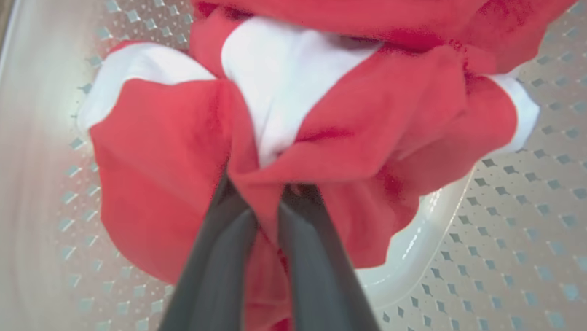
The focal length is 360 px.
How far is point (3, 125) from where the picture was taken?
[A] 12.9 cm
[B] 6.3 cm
[A] 12.9 cm
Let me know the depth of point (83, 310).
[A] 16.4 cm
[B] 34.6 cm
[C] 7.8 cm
[A] 16.4 cm
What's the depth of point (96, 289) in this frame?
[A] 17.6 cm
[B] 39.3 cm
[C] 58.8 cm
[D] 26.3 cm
[A] 17.6 cm
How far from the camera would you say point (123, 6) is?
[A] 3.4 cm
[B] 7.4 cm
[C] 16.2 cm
[C] 16.2 cm
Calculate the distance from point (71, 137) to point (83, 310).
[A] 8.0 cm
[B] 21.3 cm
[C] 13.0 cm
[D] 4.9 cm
[A] 8.0 cm
